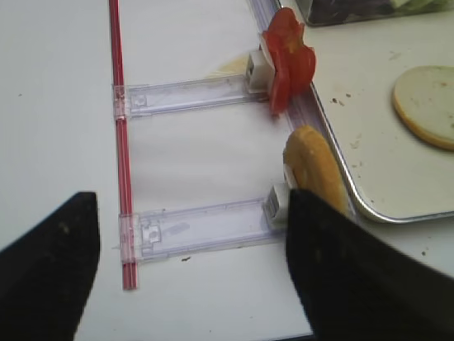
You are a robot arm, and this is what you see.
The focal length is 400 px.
Operator: By how much, and which way, is the red strip off to the side of the gripper in millimeters? No need to be exact.
Robot: 57 left
Operator: How far should I advance the hand so its fingertips are level with the red strip in millimeters? No need to be exact. Number only.
Robot: 211
